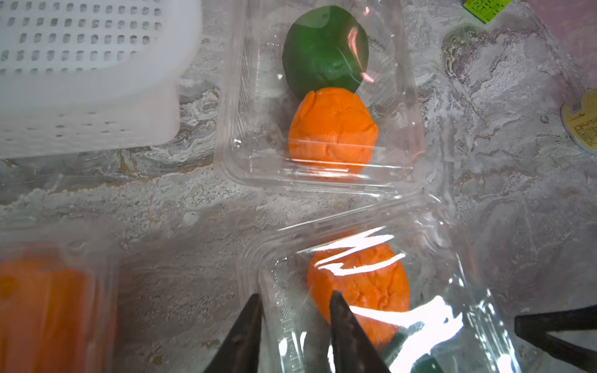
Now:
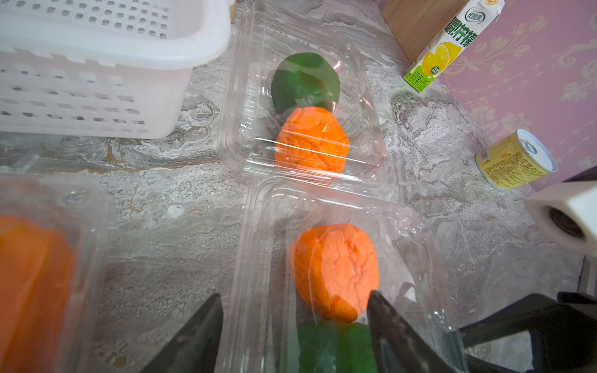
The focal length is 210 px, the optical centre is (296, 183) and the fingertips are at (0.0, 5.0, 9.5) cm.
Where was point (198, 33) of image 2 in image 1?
[166, 41]
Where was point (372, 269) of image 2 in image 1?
[400, 288]
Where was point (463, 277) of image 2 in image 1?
[519, 271]
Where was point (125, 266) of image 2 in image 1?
[151, 276]
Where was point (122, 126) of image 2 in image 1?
[123, 141]
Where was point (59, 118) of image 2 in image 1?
[58, 144]
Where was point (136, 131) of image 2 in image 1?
[138, 141]
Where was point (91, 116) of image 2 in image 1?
[87, 139]
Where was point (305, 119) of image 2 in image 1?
[318, 111]
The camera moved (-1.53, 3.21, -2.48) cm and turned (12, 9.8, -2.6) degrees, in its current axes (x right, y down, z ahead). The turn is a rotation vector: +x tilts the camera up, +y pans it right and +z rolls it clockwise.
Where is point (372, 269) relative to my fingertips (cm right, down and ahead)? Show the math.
Match in image 1: (400, 288)
Lens distortion: small
Without the rotation = (400, 288) rotated by (-12, -9.8, 2.6) degrees = (363, 344)
Shift in y = 344 - 269 = 75 px
Pixels from centre = 344 - 183 = 161 px
Depth = (focal length * move down - pixels from centre * move ahead) / shift = (210 * 3.21 - 161 * (-2.48)) / 75 = (674.1 - (-399.28)) / 75 = 1073.38 / 75 = 14.3 cm
Right of the camera ≈ 5.2 cm
Down from the camera ≈ 5.5 cm
From the fingertips = (right, down, depth) - fingertips = (5.2, 5.5, 14.3) - (0.0, 5.0, 9.5) = (5.2, 0.5, 4.8) cm
Would the fingertips close on that exact spot? no
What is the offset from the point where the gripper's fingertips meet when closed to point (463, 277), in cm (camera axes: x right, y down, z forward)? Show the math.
Match in image 1: (519, 271)
Lens distortion: small
Without the rotation = (519, 271) rotated by (-12, -9.8, 2.6) degrees = (468, 319)
Shift in y = 319 - 277 = 42 px
Pixels from centre = 319 - 183 = 136 px
Depth = (focal length * move down - pixels from centre * move ahead) / shift = (210 * 3.21 - 136 * (-2.48)) / 42 = (674.1 - (-337.28)) / 42 = 1011.38 / 42 = 24.1 cm
Right of the camera ≈ 19.3 cm
Down from the camera ≈ 10.2 cm
From the fingertips = (right, down, depth) - fingertips = (19.3, 10.2, 24.1) - (0.0, 5.0, 9.5) = (19.3, 5.2, 14.6) cm
Would the fingertips close on that exact spot? no
